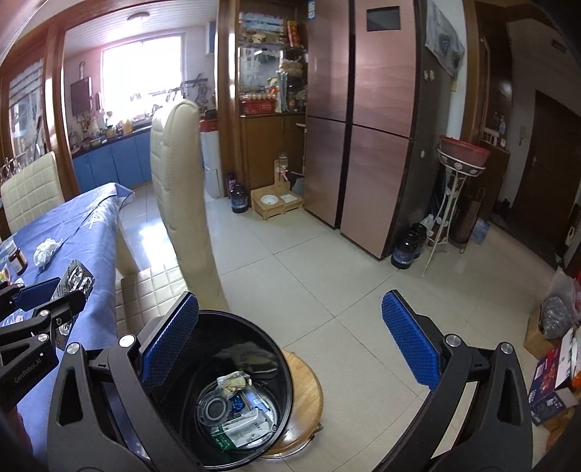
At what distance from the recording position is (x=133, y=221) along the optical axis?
73.78 inches

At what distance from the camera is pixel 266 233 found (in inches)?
64.86

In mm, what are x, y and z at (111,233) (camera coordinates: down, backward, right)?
(0, -389, -401)

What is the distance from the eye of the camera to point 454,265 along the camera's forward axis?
4.351 ft

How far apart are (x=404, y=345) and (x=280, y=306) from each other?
1.085 meters

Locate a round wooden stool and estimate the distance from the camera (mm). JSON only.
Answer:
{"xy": [309, 392], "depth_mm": 398}

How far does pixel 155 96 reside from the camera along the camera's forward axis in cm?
245.7

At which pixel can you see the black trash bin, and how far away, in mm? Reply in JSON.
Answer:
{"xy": [251, 334], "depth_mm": 275}

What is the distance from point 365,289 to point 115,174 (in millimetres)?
3267

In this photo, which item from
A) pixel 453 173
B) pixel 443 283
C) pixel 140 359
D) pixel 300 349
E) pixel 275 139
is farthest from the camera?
pixel 275 139

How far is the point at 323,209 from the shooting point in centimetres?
168.9

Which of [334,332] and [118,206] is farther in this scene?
[334,332]

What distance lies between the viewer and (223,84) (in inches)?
61.43

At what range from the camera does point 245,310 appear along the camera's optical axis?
1082 mm

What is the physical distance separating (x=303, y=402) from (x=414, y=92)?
4.074ft

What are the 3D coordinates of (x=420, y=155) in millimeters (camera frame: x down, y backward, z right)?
(-441, -1056, 740)

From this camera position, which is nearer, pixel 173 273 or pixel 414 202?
pixel 173 273

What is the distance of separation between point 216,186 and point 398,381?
7.094 feet

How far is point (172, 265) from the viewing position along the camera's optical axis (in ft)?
2.315
